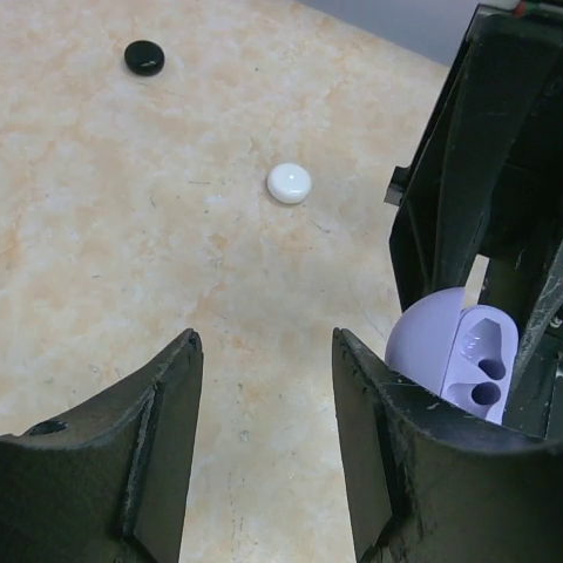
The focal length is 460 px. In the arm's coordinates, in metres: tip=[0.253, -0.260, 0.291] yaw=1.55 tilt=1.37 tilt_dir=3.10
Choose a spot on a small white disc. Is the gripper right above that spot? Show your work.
Small white disc: pixel (289, 182)
Spot straight below the gripper: (242, 457)
Offset right in the picture ≈ 0.043 m
Offset up in the picture ≈ 0.281 m
Picture right, in the arm's axes = (cos(yaw), sin(yaw)) = (cos(1.55), sin(1.55)) = (0.021, 1.000)
Picture up, in the arm's axes = (-sin(yaw), cos(yaw)) = (-1.000, 0.021)
Move = offset right × picture right + offset up × picture up = 0.043 × (0.021, 1.000) + 0.281 × (-1.000, 0.021) = (-0.280, 0.049) m
New position = tip + move = (0.253, -0.260) + (-0.280, 0.049) = (-0.027, -0.211) m
Distance to move = √((-0.280)² + 0.049²) = 0.284 m
Lined up (within 0.02 m)? 0.284 ≥ 0.02, so no
